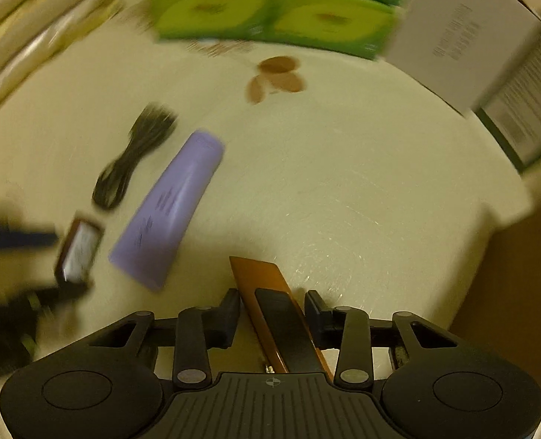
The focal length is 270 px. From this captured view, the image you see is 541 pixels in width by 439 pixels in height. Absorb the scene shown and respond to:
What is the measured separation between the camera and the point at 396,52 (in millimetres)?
268

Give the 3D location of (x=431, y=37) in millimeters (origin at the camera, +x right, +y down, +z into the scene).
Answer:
(180, -208, 224)

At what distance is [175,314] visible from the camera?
0.511 feet

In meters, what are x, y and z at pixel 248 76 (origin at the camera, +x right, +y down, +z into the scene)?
(-0.021, -0.137, 0.240)

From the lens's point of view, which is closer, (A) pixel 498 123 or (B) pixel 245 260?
(B) pixel 245 260

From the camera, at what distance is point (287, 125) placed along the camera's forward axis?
22.2cm

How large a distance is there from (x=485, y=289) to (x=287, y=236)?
17.0 centimetres

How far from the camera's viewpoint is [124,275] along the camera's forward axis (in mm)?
160

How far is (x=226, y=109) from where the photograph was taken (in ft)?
0.725

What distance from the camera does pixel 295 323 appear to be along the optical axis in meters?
0.115

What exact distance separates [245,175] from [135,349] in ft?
0.498

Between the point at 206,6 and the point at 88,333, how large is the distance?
310mm

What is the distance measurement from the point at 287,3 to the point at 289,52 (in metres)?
0.059

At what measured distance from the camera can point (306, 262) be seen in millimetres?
180

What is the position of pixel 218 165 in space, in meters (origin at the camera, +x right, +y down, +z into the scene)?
(-0.036, -0.037, 0.188)

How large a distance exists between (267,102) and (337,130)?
0.216ft

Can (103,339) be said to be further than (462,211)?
No

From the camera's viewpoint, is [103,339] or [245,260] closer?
[103,339]

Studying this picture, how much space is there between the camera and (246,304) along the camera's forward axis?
0.410ft

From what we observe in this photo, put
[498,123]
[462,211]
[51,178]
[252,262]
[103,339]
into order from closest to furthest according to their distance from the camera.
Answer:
[103,339] < [252,262] < [51,178] < [462,211] < [498,123]

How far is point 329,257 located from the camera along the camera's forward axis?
0.183m

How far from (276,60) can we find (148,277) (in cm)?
23.8

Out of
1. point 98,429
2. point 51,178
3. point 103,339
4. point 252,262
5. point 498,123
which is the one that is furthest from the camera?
point 498,123
